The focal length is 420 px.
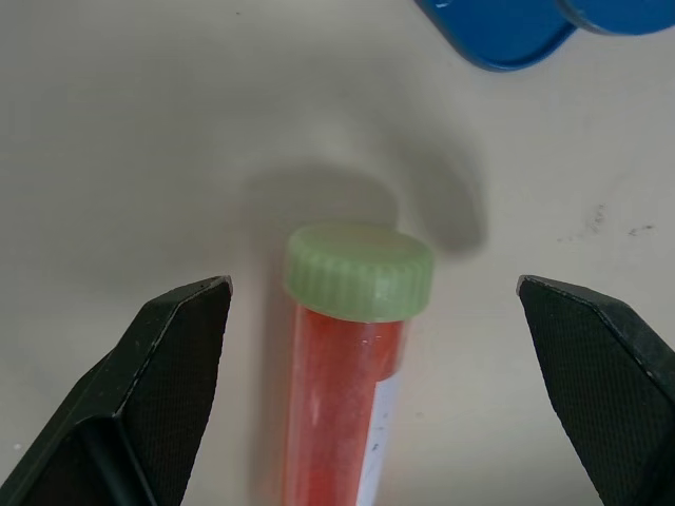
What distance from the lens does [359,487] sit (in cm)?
11.3

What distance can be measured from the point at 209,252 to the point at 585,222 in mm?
104

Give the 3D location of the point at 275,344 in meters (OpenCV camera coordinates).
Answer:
(-0.018, 0.026, 0.120)

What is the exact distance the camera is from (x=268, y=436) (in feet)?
0.428

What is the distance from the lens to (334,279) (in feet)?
0.294

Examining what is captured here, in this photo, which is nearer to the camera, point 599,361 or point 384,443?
point 599,361

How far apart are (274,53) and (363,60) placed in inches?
0.82

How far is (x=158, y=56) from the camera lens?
0.094 metres

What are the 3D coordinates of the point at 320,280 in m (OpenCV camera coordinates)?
(-0.004, 0.006, 0.091)

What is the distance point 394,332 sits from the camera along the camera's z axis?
0.328ft

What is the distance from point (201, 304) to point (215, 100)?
0.049 meters

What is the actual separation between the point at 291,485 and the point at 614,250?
4.55 inches

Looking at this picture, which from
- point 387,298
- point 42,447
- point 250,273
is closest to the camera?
point 42,447

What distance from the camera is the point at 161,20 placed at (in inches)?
3.62

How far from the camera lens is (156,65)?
0.311ft

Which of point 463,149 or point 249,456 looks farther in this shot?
point 249,456

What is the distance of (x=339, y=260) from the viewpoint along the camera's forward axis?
90 millimetres

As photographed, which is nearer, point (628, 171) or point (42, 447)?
point (42, 447)

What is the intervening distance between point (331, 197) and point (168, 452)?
6.8cm

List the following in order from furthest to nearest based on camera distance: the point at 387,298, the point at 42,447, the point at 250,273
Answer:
the point at 250,273
the point at 387,298
the point at 42,447

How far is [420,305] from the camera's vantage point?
0.100m

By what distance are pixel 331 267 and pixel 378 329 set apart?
1.9 centimetres

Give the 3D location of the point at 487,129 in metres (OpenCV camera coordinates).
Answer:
(0.038, -0.032, 0.105)
